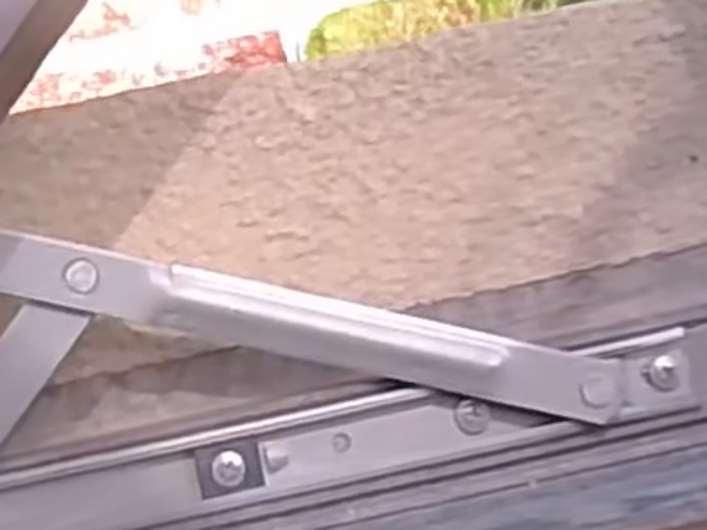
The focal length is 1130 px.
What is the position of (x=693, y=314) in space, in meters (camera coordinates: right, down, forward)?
(0.095, 0.013, 0.332)

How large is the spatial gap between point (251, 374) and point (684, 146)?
151 millimetres

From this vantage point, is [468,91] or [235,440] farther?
[468,91]

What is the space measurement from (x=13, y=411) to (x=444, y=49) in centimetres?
17.1

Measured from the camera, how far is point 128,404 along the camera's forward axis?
0.33 metres

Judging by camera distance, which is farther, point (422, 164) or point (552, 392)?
point (422, 164)

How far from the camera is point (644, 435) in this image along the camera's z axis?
0.33m

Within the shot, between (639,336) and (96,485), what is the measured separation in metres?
0.16

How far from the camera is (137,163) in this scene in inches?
13.51

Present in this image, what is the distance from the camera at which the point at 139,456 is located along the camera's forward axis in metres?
0.31

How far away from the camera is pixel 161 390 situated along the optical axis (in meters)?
0.34

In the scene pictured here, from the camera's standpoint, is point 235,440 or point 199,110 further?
point 199,110

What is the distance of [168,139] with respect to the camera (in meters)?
0.34

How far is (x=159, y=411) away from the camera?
33.2cm

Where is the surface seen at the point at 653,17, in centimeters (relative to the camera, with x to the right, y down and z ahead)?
(9.4, -7.9, 36.5)

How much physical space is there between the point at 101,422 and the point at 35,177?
7.8 cm

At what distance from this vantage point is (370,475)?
32.1 cm

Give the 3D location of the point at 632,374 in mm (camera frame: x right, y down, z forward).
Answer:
(77, 30, 329)

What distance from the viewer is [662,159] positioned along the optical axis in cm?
35.9

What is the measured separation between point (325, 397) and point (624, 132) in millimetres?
126
